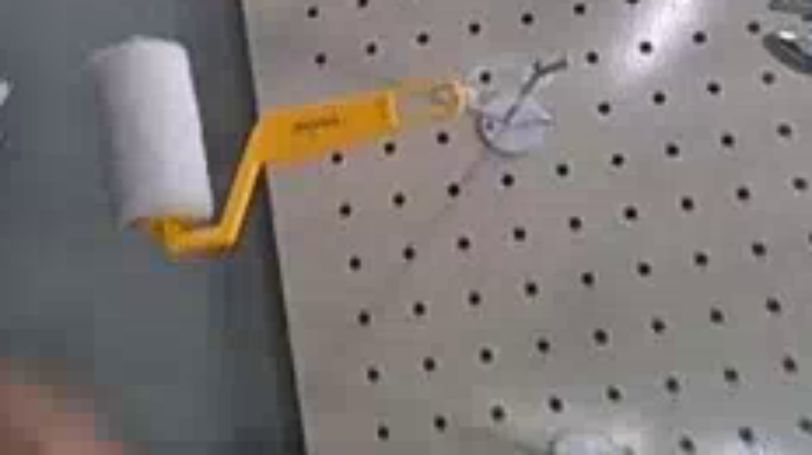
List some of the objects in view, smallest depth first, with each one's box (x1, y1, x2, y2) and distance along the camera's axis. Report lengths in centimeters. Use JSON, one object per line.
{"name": "yellow paint roller", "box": [91, 38, 469, 256], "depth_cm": 31.7}
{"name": "white pegboard hook", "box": [476, 56, 570, 158], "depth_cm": 40.5}

